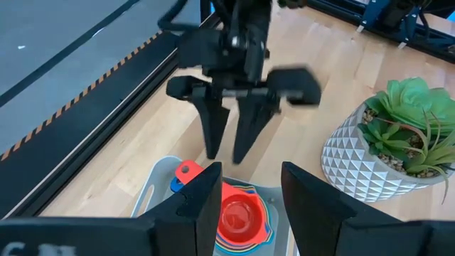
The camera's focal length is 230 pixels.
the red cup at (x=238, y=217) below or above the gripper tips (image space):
below
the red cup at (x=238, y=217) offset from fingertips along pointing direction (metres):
0.144
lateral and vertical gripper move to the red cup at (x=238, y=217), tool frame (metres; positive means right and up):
(0.001, -0.153)
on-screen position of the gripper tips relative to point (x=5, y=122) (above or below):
below
